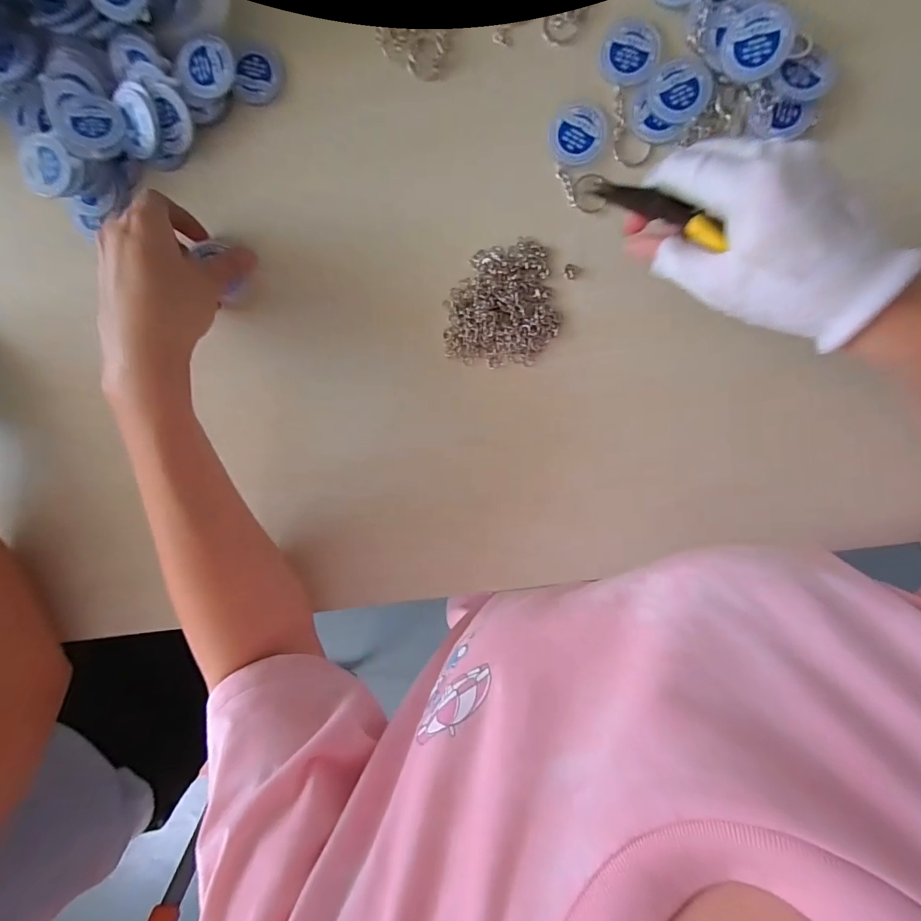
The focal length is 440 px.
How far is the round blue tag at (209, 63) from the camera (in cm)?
29.5
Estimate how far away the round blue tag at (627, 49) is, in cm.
27.7
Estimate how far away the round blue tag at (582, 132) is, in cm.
28.7
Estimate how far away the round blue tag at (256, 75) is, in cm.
30.3
